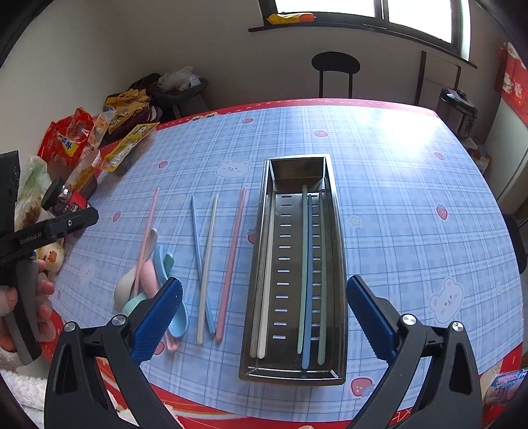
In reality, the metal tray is 96 mm wide.
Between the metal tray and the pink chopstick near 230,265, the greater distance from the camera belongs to the pink chopstick.
